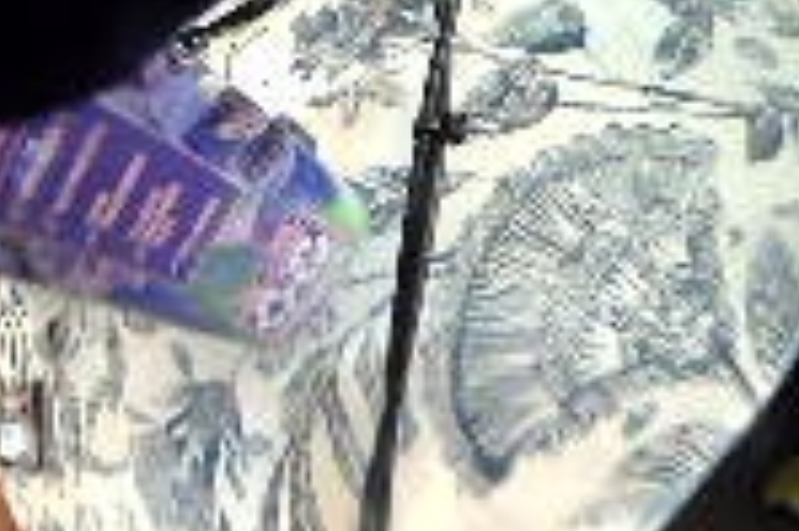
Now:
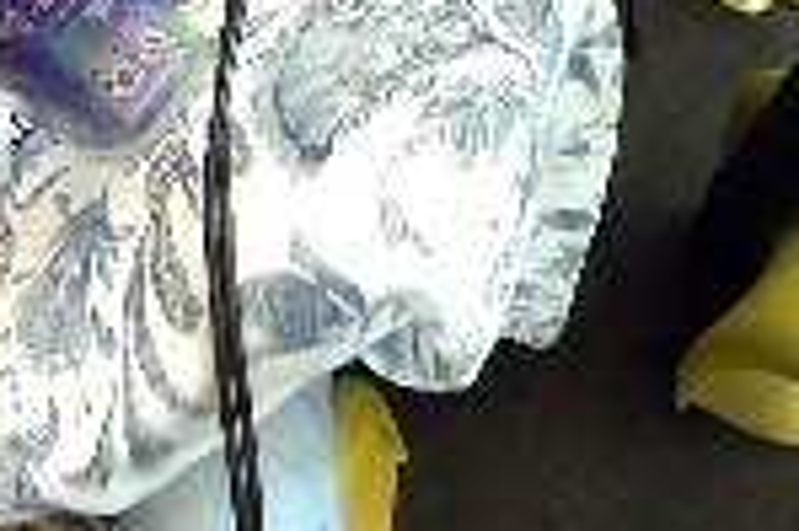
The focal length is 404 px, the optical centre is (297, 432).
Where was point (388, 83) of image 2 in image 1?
[595, 397]
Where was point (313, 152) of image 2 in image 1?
[487, 464]
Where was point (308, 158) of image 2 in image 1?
[479, 468]
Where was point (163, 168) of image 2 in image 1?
[306, 393]
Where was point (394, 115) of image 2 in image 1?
[589, 453]
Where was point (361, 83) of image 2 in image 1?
[563, 384]
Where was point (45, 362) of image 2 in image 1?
[166, 527]
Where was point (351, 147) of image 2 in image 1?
[531, 477]
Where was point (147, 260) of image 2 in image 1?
[284, 494]
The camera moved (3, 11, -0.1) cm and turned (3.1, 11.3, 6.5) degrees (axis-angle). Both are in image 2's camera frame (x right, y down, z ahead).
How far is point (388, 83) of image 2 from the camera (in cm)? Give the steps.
In image 1: (595, 397)
Lens distortion: too large to triangulate
Estimated depth: about 11.1 cm
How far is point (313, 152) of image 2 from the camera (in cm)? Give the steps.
In image 1: (487, 464)
Lens distortion: too large to triangulate
Estimated depth: about 12.4 cm
